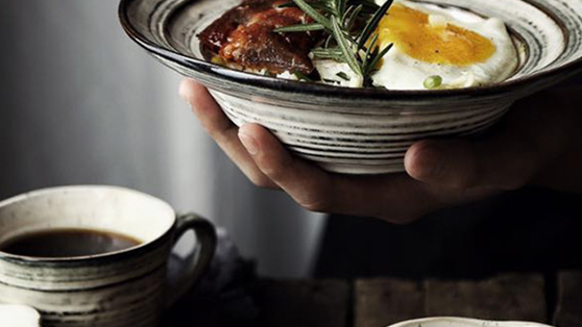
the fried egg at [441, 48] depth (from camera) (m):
0.811
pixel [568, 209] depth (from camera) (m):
1.137
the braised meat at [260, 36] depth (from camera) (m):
0.802
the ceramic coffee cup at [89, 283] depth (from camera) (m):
0.823
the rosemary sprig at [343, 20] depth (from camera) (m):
0.810
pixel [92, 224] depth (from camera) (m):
0.894
